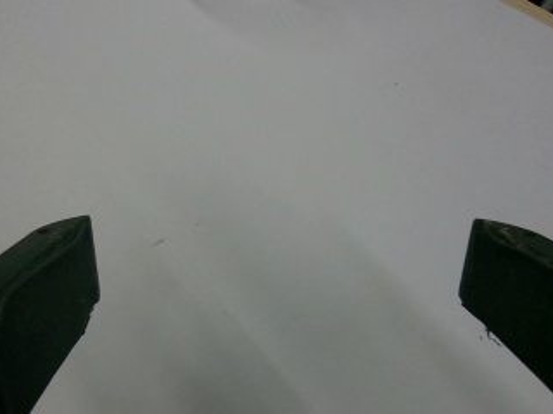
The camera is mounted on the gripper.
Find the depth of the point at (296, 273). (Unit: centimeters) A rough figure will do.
17
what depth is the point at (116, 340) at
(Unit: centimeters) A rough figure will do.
14
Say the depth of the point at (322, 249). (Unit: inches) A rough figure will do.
7
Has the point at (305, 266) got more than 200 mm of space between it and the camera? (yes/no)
No
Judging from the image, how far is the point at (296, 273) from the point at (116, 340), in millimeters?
79
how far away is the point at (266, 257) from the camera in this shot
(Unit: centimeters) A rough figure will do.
17
